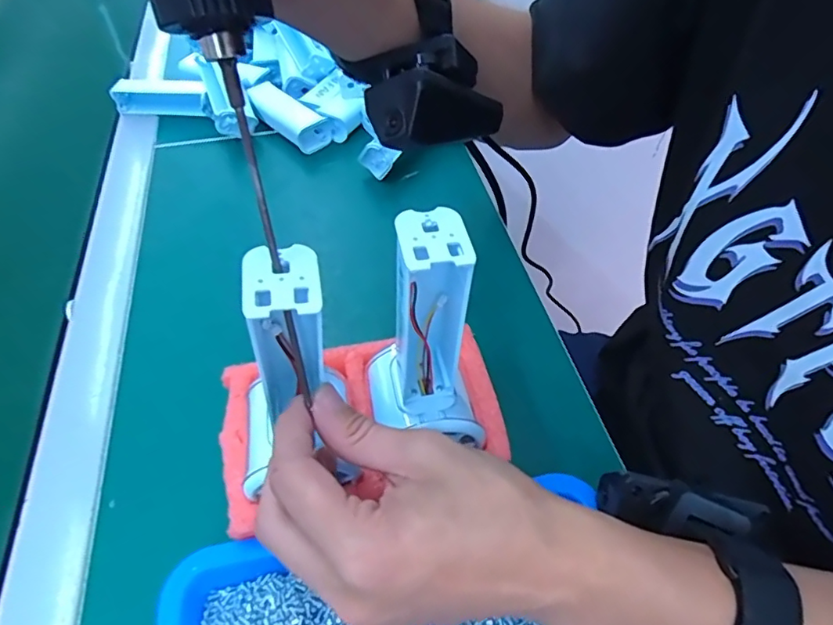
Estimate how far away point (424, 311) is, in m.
0.21
